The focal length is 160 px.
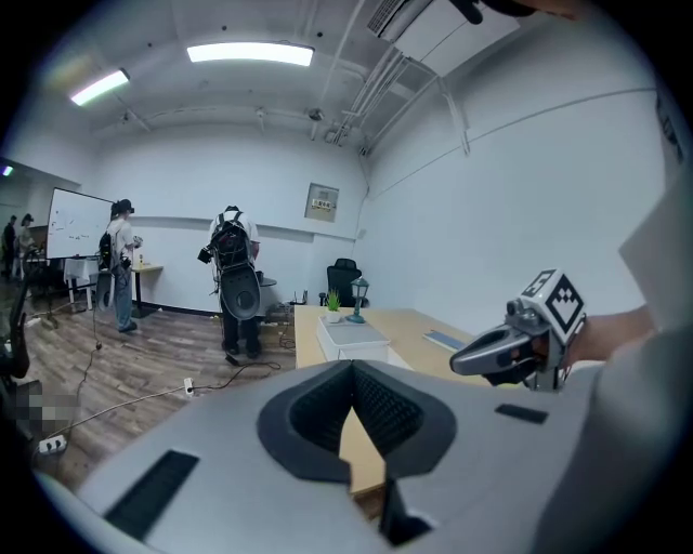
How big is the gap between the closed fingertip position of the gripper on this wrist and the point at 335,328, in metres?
0.483

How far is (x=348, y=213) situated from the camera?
2440 mm

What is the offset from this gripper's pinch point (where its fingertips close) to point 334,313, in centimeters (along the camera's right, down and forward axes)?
(-6.7, 8.9, 51.5)

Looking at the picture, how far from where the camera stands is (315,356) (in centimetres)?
51.2

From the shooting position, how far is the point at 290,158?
81.44 inches

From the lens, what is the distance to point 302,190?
7.206 feet

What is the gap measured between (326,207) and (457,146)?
6.017ft

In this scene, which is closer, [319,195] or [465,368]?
[465,368]

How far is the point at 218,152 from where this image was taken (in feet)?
5.524

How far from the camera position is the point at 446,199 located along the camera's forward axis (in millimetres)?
1108

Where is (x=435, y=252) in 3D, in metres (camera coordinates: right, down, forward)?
(0.693, -0.194, 1.210)

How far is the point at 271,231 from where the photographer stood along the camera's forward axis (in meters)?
2.193

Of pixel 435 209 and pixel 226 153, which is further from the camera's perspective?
pixel 226 153

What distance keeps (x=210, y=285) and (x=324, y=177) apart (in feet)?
7.768

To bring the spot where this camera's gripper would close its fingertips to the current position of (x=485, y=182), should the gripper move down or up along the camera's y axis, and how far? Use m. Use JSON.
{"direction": "up", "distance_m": 0.677}

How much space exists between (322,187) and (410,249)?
1674 mm

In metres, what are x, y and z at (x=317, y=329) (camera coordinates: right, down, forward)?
(-0.132, 0.223, 0.665)

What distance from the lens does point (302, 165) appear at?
213.7 cm

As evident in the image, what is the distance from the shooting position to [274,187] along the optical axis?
2.066 meters

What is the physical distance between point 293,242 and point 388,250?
1365 millimetres

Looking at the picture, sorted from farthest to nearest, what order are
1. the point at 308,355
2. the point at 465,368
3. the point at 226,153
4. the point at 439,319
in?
the point at 226,153, the point at 439,319, the point at 308,355, the point at 465,368

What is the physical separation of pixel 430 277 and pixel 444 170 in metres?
0.919

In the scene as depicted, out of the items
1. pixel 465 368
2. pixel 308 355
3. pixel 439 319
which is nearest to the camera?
pixel 465 368

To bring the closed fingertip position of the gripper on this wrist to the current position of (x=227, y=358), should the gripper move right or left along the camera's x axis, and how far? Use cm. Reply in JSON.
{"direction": "left", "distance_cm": 116.7}

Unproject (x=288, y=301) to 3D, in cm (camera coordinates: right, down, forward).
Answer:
(-92.1, 37.4, 238.3)

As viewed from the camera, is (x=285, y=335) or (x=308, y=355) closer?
(x=308, y=355)

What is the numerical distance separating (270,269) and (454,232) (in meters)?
2.282
